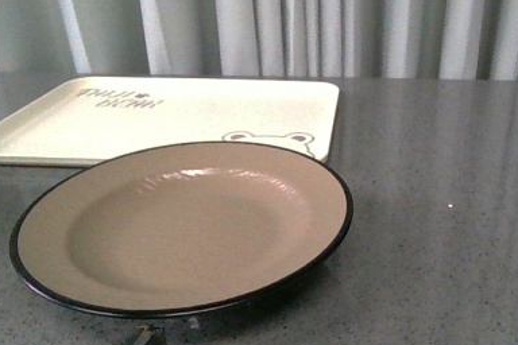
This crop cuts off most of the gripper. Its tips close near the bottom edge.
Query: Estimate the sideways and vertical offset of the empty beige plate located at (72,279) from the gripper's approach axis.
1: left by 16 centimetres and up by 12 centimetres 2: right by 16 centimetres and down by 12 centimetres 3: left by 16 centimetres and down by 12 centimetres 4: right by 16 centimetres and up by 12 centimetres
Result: 3: left by 16 centimetres and down by 12 centimetres
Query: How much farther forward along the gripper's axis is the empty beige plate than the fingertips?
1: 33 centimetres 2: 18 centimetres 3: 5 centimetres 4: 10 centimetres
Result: 2: 18 centimetres
